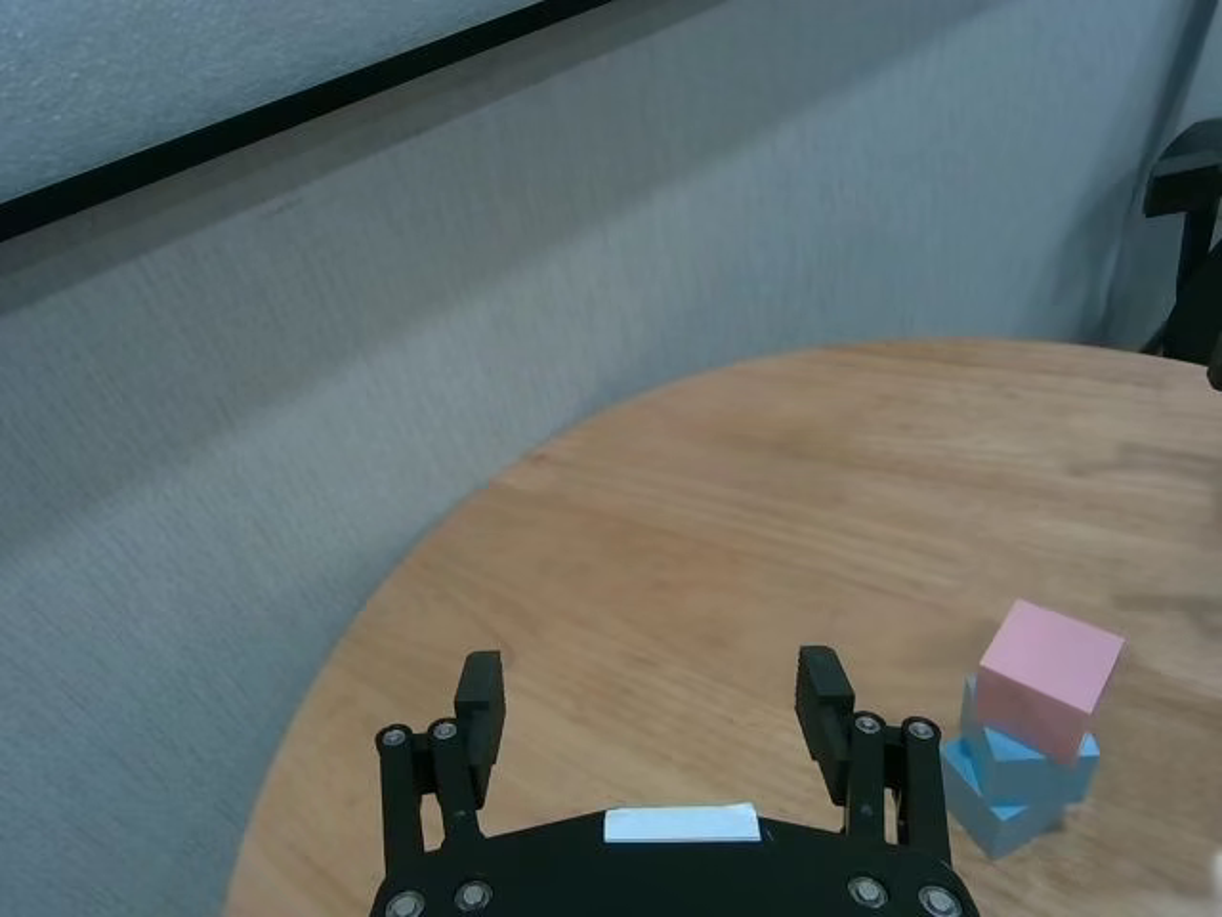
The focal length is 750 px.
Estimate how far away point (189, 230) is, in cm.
32.8
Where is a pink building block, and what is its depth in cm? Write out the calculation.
Location: (1045, 667)
Endpoints: (1018, 736), (1066, 618)
Span in the image = √((1066 - 1018)² + (736 - 618)²) = 127 px
Physical span ≈ 3.9 cm
Depth = focal length · physical span / span in the image = 750 · 3.9 / 127 = 23.0 cm
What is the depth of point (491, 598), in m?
0.41
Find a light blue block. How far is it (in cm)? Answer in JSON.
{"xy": [1020, 774], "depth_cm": 23.3}
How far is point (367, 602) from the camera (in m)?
0.43
